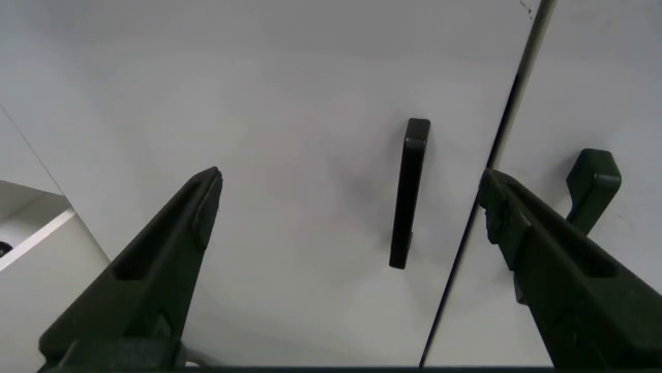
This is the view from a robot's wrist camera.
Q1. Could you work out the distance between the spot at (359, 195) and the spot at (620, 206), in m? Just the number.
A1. 0.145

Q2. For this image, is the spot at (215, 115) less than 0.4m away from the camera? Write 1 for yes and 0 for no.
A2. 1

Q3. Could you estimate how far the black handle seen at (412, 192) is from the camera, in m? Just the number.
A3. 0.181

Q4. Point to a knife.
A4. Can't see any knife

